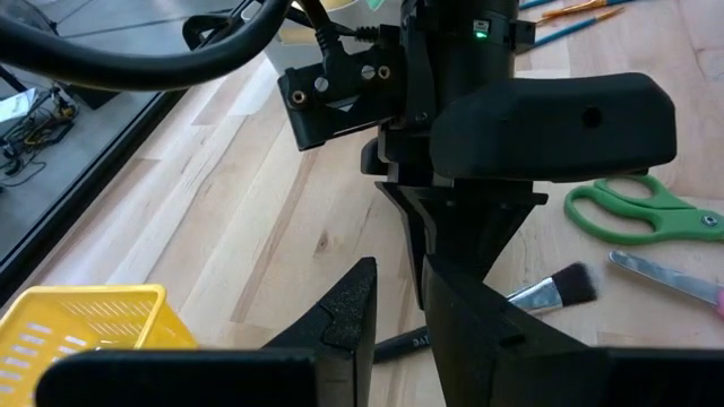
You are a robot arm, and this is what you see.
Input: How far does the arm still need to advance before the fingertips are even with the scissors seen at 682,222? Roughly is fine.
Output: 9 cm.
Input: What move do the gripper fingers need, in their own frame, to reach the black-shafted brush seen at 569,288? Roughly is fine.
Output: Right by 10 cm, down by 6 cm, forward by 8 cm.
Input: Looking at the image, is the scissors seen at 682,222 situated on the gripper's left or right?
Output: Right.
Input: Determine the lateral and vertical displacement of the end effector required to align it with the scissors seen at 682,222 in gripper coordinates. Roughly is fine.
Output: Right by 17 cm, down by 2 cm.
